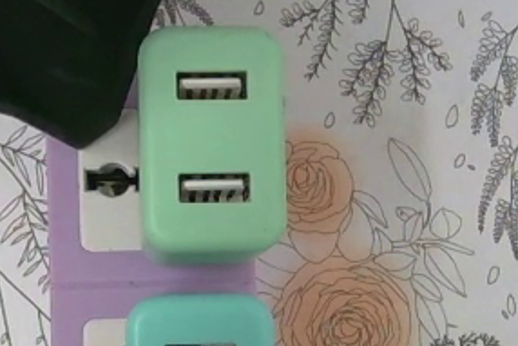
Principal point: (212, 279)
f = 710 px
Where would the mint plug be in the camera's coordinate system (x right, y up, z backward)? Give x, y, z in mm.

[0, 24, -124]

